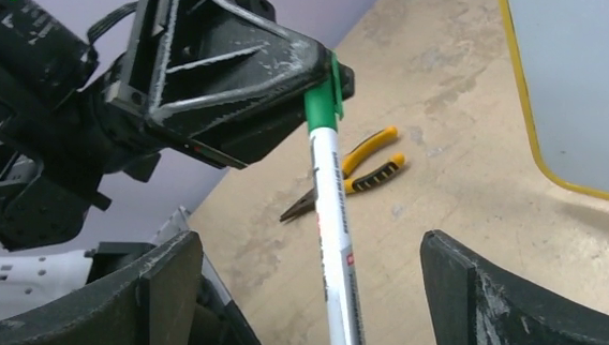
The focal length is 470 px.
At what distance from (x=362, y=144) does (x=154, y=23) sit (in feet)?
0.994

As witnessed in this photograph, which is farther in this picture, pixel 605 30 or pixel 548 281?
pixel 548 281

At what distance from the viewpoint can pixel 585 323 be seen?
79 millimetres

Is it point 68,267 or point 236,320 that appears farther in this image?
point 236,320

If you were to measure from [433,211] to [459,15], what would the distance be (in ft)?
0.940

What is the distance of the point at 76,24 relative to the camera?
0.596 m

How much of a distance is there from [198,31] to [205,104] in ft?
0.180

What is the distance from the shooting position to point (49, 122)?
0.906 feet

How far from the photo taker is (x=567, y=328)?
0.076 metres

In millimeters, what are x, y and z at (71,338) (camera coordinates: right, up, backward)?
(-41, -29, -80)

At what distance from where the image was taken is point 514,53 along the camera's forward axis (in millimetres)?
279

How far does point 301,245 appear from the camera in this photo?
49.0 cm

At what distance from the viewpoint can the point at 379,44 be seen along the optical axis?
0.648m

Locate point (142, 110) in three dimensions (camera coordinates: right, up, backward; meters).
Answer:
(-0.073, 0.027, -0.211)

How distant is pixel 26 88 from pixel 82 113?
3.2 cm

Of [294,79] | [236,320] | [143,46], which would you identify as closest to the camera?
[294,79]

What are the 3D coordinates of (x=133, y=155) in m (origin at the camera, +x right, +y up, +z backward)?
(-0.105, 0.010, -0.290)

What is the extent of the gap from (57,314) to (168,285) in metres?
0.044

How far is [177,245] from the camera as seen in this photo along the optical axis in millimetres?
141

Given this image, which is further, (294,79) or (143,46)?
(143,46)

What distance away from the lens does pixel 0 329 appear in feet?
0.259

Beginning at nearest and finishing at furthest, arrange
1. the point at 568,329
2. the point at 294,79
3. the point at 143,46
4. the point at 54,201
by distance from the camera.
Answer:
the point at 568,329 → the point at 294,79 → the point at 143,46 → the point at 54,201

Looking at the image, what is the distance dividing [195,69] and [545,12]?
0.613ft
